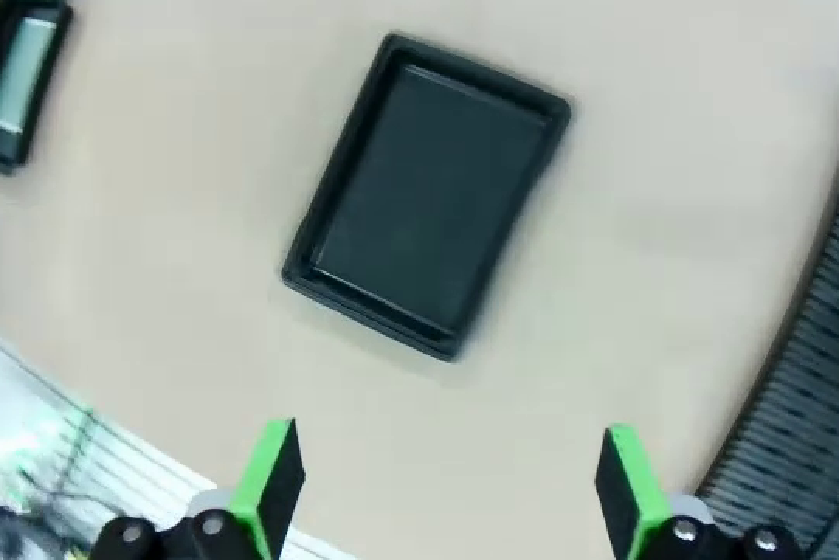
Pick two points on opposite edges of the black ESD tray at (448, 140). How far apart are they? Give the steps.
True size ≈ 18.7 cm
Opposite edges: (365, 323), (482, 66)
Size in pixels = √((482 − 365)² + (323 − 66)²) = 282 px
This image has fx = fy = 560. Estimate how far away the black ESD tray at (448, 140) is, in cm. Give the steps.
Depth = focal length × true size / size in pixels = 560 × 18.7 / 282 = 37.1 cm
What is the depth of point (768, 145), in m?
0.347
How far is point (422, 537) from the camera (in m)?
0.406
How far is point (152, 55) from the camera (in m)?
0.412
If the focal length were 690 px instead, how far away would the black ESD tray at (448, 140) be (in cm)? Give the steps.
Depth = focal length × true size / size in pixels = 690 × 18.7 / 282 = 45.8 cm
